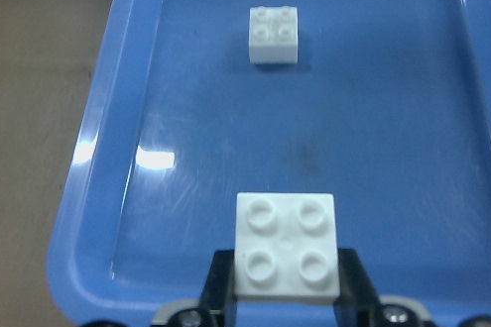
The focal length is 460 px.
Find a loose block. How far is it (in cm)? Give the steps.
Pixel: (274, 34)
Edges: (273, 7), (273, 63)
Apparent size = 63 - 7 = 56 px
Physical size ~ 3.9 cm
Distance = focal length * physical size / apparent size = 460 * 3.9 / 56 = 32.0 cm
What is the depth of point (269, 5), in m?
0.340
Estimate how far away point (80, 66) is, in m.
0.323
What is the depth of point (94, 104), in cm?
26.9
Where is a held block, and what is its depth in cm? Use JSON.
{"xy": [287, 244], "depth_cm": 14.5}
